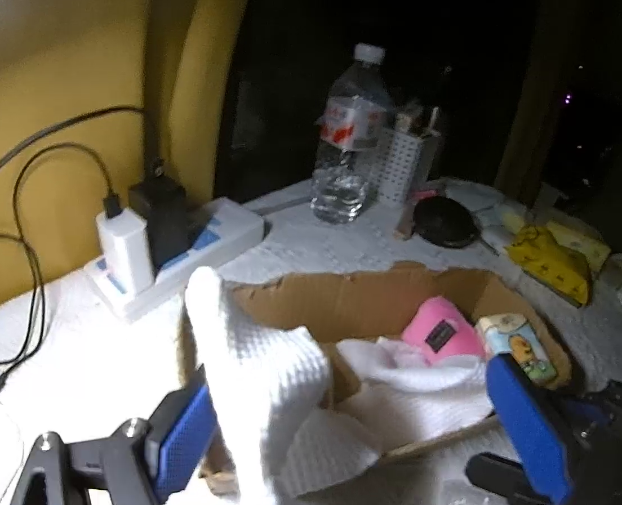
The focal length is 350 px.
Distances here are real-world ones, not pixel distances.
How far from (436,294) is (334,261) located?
129 millimetres

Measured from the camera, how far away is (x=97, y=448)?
0.068 meters

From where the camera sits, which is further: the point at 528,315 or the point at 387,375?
the point at 528,315

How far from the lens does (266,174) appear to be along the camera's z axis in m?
0.502

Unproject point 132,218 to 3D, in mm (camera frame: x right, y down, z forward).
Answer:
(-138, -27, 241)

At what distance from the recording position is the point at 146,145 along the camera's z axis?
0.884ft

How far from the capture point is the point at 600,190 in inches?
58.22

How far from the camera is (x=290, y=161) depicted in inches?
20.65

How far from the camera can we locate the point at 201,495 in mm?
162

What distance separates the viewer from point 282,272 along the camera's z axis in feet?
1.138

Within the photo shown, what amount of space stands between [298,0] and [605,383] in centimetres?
59.8

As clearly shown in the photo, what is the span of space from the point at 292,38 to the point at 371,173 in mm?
231

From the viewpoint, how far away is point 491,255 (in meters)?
0.437

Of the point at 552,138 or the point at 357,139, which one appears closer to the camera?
the point at 357,139

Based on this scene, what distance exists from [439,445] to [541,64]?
870 millimetres

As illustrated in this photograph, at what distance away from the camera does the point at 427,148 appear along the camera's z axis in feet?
1.531

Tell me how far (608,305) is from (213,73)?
1.961 ft

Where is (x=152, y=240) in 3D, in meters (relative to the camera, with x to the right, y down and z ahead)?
(-0.132, -0.011, 0.265)

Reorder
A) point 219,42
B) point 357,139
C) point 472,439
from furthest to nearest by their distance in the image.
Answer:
point 357,139
point 219,42
point 472,439

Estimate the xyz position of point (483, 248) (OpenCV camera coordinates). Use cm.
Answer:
(24.5, -0.7, 44.9)

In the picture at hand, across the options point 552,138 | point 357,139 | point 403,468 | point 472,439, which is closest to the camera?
point 403,468

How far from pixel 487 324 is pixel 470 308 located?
2.76 inches
